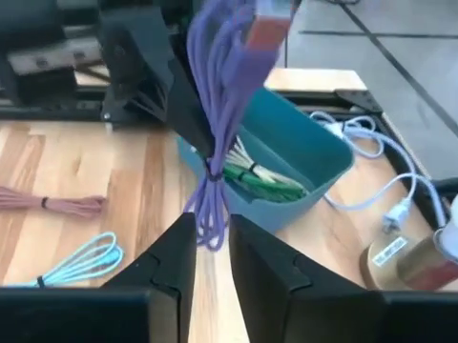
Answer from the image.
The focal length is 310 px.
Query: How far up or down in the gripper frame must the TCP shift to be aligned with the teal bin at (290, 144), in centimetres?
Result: 5.5 down
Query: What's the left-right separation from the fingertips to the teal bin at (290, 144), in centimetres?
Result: 13.3 to the right
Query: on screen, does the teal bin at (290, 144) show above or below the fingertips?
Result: above
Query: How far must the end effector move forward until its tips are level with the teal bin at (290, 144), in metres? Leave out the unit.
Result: 0.312
